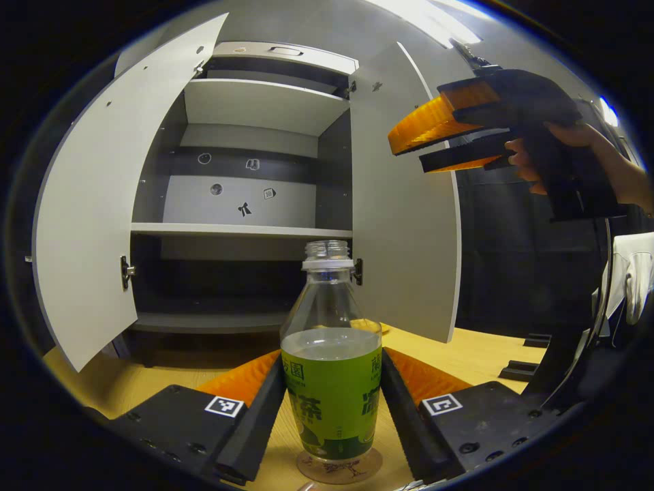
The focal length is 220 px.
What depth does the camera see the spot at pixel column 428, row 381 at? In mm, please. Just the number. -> 84
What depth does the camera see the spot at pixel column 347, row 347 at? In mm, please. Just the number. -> 101
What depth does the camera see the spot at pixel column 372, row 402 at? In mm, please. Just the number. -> 100
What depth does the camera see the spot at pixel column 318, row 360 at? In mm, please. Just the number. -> 97
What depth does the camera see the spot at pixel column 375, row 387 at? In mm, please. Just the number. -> 102
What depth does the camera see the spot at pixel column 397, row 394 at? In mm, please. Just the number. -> 81
